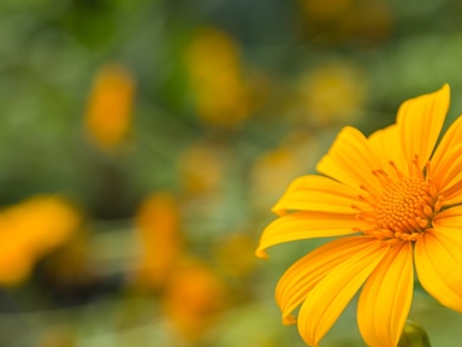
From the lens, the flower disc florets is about 0.36 m away.
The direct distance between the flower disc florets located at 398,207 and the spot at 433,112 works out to 0.03 m.
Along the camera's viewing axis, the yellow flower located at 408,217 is 0.36 m out.
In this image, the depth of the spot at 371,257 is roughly 0.36 m.
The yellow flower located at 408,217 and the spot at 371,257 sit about 0.02 m from each other.
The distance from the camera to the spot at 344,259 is 0.36 m.
